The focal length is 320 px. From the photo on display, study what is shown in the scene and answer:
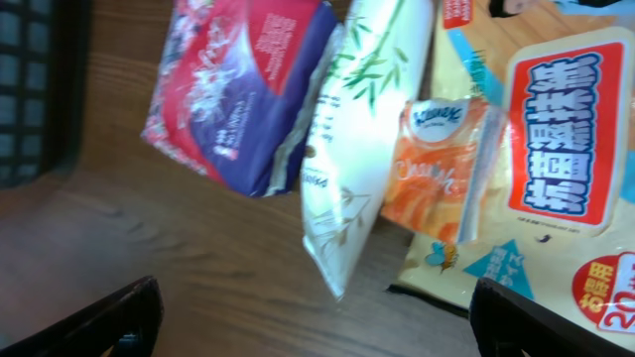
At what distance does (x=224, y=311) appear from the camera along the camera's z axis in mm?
301

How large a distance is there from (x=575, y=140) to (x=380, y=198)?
101 millimetres

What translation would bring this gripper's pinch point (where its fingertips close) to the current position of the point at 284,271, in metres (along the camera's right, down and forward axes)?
(-0.025, 0.044, 0.177)

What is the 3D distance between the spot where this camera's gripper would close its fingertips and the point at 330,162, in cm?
11.1

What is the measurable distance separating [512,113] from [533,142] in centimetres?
1.8

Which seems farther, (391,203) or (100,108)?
(100,108)

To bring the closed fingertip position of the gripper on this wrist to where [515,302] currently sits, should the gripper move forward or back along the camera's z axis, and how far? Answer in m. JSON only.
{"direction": "back", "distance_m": 0.020}

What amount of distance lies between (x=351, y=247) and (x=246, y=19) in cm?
15.9

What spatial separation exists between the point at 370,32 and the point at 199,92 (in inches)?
4.65

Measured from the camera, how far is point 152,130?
0.812ft

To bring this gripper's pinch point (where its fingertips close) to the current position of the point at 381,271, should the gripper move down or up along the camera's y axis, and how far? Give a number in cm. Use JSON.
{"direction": "down", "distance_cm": 3.5}

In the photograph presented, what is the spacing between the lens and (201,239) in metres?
0.307

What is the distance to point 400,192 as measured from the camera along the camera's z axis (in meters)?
0.192

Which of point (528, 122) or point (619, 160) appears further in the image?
point (528, 122)

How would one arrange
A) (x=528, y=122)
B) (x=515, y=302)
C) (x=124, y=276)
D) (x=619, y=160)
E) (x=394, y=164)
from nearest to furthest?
(x=515, y=302) < (x=619, y=160) < (x=528, y=122) < (x=394, y=164) < (x=124, y=276)

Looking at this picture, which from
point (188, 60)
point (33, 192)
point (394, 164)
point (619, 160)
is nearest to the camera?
point (619, 160)

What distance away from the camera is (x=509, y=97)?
17.1 cm

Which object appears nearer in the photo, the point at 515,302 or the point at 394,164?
the point at 515,302

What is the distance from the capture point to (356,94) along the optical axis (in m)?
0.193

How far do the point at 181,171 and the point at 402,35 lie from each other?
0.772 feet

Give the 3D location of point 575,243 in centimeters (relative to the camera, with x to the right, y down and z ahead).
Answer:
(12.4, 3.2, 15.2)

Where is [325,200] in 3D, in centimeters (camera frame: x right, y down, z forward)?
(0.7, 1.4, 19.8)

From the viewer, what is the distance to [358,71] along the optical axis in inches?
7.42

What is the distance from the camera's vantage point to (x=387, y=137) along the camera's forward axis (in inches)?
7.69

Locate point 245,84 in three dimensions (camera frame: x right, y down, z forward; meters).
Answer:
(-0.044, -0.059, 0.207)

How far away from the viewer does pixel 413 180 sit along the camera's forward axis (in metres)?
0.186

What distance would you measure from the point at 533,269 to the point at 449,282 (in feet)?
0.135
